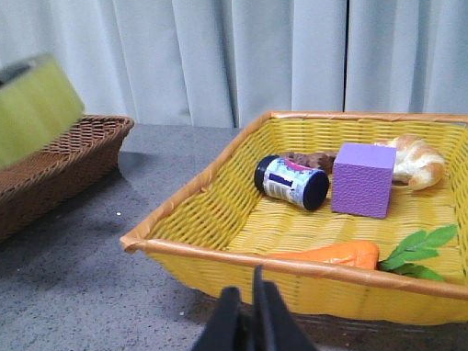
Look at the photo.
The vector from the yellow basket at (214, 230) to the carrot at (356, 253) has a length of 15.1cm.
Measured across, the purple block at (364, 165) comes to 5.9cm.
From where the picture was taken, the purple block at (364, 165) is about 46.6cm away.
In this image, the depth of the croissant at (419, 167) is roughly 51.6cm.
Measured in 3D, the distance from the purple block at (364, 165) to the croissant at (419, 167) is 9.1cm.
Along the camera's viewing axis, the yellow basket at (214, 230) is 44.9cm out.
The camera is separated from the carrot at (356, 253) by 35.2cm.
